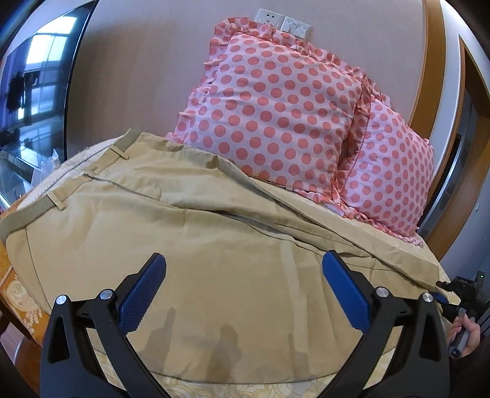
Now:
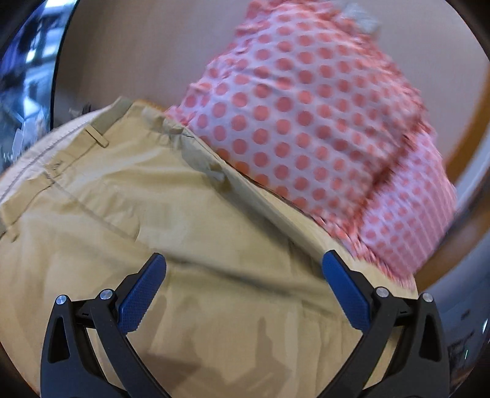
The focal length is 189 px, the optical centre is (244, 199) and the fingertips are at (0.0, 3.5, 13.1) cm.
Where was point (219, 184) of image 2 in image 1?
[214, 172]
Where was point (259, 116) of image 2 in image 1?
[232, 122]
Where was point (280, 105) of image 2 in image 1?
[246, 111]
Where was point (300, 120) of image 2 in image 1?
[263, 118]
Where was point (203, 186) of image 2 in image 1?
[203, 174]
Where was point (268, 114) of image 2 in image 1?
[239, 120]
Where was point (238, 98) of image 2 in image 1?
[215, 114]
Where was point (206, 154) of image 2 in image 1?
[201, 153]
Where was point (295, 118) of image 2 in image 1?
[260, 117]
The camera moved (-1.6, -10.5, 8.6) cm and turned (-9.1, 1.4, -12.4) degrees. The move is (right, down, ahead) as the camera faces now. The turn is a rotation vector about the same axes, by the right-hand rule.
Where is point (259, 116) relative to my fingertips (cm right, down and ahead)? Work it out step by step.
Same point in image 1: (232, 122)
Lens distortion: small
With the camera's turn undone = (232, 122) rotated by (9.1, -1.4, 12.4) degrees = (248, 83)
Shift in y = 83 - 116 = -33 px
Pixels from centre = 83 - 199 = -116 px
Depth = (focal length * move down - pixels from centre * move ahead) / shift = (189 * (-10.5) - (-116) * 8.6) / (-33) = (-1984.5 - (-997.6)) / (-33) = -986.9 / (-33) = 29.9 cm
Right of the camera: about 2.4 cm
Down from the camera: about -14.1 cm
From the fingertips = (right, down, depth) - fingertips = (2.4, -14.1, 29.9) - (0.0, 3.5, 13.1) = (2.4, -17.6, 16.8) cm
Is that point where the fingertips would close? no
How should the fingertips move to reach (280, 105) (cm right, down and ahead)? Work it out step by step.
Same point in image 1: (246, 111)
Lens distortion: large, but it mostly cancels out here
With the camera's turn undone = (246, 111) rotated by (9.1, -1.4, 12.4) degrees = (265, 74)
Shift in y = 74 - 105 = -31 px
Pixels from centre = 74 - 199 = -125 px
Depth = (focal length * move down - pixels from centre * move ahead) / shift = (189 * (-10.5) - (-125) * 8.6) / (-31) = (-1984.5 - (-1075)) / (-31) = -909.5 / (-31) = 29.3 cm
Right of the camera: about 6.1 cm
Down from the camera: about -16.2 cm
From the fingertips = (right, down, depth) - fingertips = (6.1, -16.2, 29.3) - (0.0, 3.5, 13.1) = (6.1, -19.7, 16.2) cm
Is that point where the fingertips would close? no
